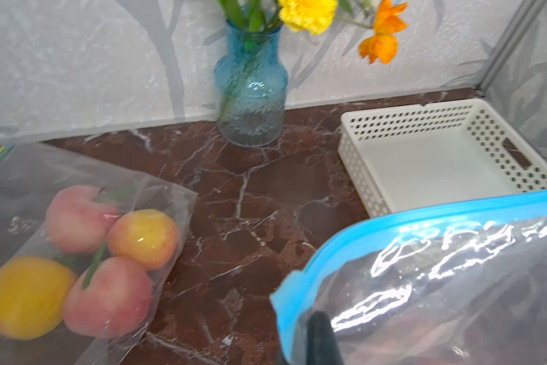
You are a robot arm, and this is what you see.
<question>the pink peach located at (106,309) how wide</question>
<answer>about 7.7 cm</answer>
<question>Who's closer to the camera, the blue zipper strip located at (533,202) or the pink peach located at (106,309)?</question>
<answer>the blue zipper strip</answer>
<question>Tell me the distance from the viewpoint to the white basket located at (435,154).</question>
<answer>about 61.9 cm</answer>
